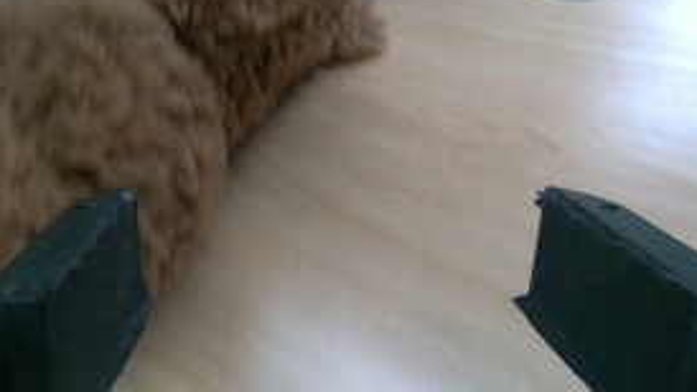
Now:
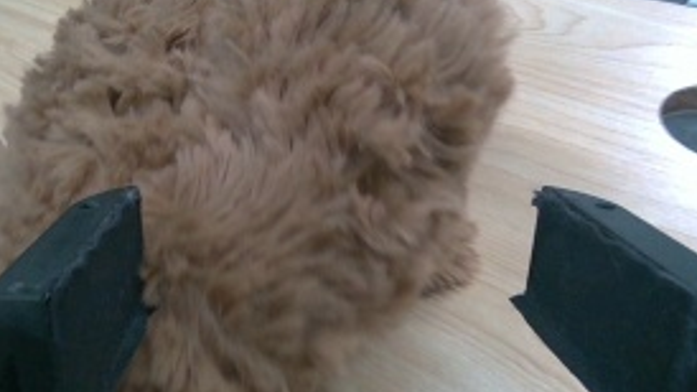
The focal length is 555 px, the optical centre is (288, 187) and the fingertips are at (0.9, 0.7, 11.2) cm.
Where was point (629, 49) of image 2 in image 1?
out of view
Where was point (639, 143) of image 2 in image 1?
out of view
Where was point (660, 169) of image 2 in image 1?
[517, 6]
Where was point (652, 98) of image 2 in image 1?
out of view
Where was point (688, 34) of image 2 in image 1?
out of view
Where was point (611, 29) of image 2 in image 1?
out of view
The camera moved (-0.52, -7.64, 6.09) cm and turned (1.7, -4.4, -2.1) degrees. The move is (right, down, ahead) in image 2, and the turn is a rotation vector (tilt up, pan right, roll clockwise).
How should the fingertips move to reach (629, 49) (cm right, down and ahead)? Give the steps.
Match in image 1: out of view, so can't triangulate
Estimated depth ≈ 27.6 cm
Right of the camera = (x − centre x) × depth / focal length = (629 − 288) × 27.6 / 555 = 17.0 cm
Down from the camera = (y − centre y) × depth / focal length = (49 − 187) × 27.6 / 555 = -6.9 cm
Offset = (right, down, depth) − fingertips = (17.0, -6.9, 27.6) − (0.9, 0.7, 11.2) = (16.1, -7.6, 16.4) cm
Between the fingers? no
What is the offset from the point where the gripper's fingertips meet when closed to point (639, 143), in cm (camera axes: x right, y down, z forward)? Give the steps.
Match in image 1: out of view, so can't triangulate
Estimated depth ≈ 23.6 cm
Right of the camera ≈ 15.1 cm
Down from the camera ≈ -1.9 cm
Offset = (right, down, depth) − fingertips = (15.1, -1.9, 23.6) − (0.9, 0.7, 11.2) = (14.2, -2.6, 12.4) cm
Between the fingers? no
